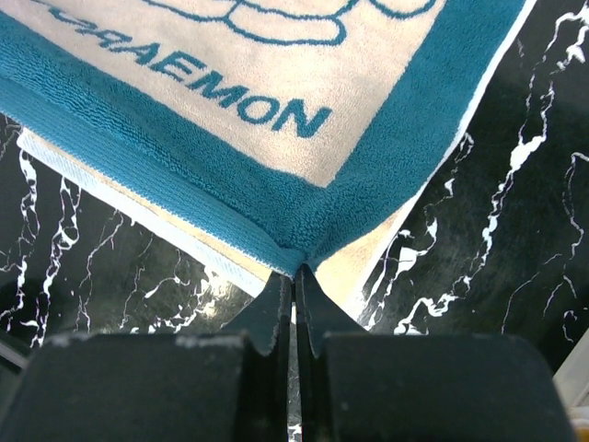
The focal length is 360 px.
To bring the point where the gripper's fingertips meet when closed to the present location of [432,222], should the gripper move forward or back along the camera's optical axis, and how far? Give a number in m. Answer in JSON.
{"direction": "forward", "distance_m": 0.119}

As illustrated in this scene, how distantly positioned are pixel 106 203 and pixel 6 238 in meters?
0.130

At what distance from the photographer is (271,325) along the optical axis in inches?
3.29

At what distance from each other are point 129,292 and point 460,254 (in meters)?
0.292

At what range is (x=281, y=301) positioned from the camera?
0.331 ft

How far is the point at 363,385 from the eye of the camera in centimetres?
3.1

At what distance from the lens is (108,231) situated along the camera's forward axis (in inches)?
13.29

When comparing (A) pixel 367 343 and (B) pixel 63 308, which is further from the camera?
(B) pixel 63 308

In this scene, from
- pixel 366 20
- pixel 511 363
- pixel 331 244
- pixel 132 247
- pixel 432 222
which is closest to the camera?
pixel 511 363

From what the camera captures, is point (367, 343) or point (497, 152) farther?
point (497, 152)

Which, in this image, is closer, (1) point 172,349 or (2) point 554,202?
(1) point 172,349

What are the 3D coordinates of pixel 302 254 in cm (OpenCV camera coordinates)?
(0.2, 1.2, 14.6)

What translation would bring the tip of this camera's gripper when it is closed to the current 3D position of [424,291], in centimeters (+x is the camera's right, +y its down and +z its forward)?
(9.9, 3.1, 12.6)

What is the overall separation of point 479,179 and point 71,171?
357 mm

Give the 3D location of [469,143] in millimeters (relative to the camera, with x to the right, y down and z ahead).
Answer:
(123, -59, 257)

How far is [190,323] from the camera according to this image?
1.070 feet

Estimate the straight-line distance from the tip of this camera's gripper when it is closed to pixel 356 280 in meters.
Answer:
0.147

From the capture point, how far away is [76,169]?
338 mm

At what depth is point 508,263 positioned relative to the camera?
0.259 m

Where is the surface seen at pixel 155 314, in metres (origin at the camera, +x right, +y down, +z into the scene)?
(-0.133, 0.083, 0.335)

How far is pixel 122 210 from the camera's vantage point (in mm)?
331

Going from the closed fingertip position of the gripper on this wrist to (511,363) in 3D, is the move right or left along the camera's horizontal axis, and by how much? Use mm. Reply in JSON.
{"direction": "right", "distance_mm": 21}

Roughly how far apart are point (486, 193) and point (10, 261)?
0.453 metres

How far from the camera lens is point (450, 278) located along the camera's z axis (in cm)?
26.9

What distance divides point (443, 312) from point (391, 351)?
0.266 meters

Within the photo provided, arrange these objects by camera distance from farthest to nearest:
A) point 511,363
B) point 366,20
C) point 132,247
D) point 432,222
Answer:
point 132,247, point 432,222, point 366,20, point 511,363

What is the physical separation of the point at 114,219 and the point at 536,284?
1.162 ft
